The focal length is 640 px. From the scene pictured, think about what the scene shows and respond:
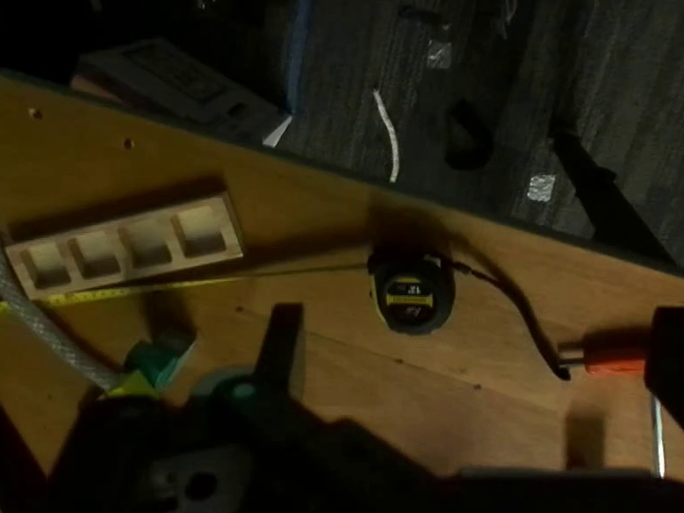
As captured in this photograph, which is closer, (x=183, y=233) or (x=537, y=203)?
(x=183, y=233)

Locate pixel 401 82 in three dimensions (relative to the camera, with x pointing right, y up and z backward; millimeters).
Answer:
(133, 387, -1419)

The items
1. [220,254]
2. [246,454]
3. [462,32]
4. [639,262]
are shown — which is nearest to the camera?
[246,454]

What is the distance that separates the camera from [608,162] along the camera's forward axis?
1.397 m

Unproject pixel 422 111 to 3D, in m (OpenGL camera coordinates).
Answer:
(0.182, 0.325, -1.436)

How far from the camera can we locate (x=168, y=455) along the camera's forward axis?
0.358 ft

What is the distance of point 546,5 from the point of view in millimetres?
1294

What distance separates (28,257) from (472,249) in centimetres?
39.9

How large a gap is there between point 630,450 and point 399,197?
0.932 feet

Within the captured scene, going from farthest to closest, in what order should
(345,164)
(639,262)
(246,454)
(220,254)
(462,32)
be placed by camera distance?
(345,164) → (462,32) → (220,254) → (639,262) → (246,454)

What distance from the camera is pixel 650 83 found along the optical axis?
4.316 ft

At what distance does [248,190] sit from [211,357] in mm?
168

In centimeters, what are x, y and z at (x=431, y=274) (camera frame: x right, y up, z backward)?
(6.8, -1.4, -48.5)

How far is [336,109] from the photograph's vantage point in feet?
4.847

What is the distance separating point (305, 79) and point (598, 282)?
43.45 inches

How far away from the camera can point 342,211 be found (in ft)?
1.680

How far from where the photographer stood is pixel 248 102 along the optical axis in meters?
1.413

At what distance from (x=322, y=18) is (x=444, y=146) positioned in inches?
15.33

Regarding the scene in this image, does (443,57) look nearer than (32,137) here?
No

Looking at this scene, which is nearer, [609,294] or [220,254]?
[609,294]

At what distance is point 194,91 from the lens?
1304 mm

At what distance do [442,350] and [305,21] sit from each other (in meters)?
1.072

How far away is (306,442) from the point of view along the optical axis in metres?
0.094
